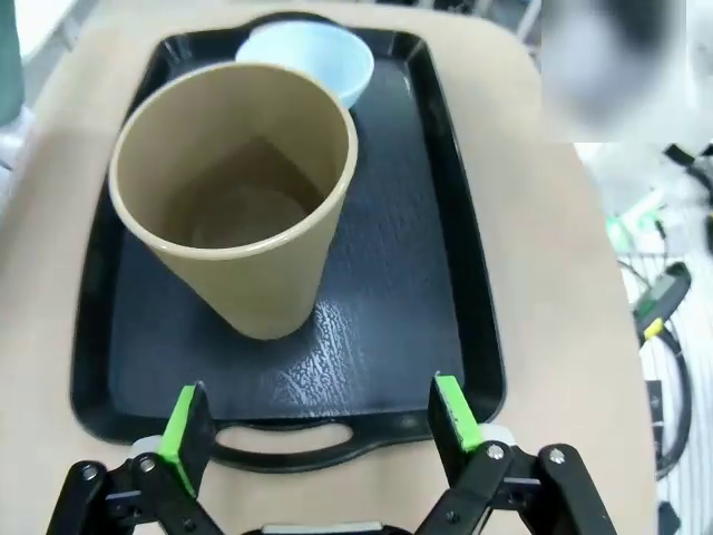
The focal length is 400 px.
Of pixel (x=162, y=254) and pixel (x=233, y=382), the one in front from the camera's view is pixel (x=162, y=254).
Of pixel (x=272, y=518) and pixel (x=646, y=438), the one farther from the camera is pixel (x=646, y=438).
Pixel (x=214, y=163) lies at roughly 18.8 centimeters from the camera.
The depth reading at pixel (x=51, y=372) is 23.9 centimeters.
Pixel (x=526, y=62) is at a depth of 43.1 centimeters.
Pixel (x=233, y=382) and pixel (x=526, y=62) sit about 49.0 centimeters from each other.
